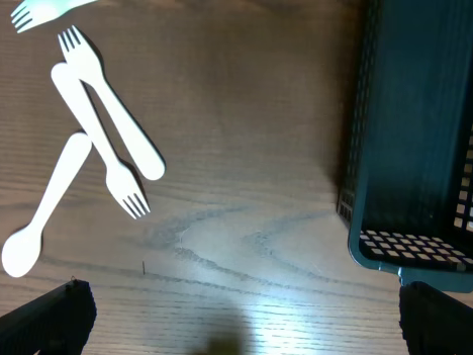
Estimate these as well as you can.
**Question:** If the black basket at (460,85) is the target, which direction of camera turn would correct the aim, left or right?
**Answer:** Right.

**Question:** To slide the black basket at (460,85) away from the centre of the photo, which side of it should I push, right or left?
**Answer:** Left.

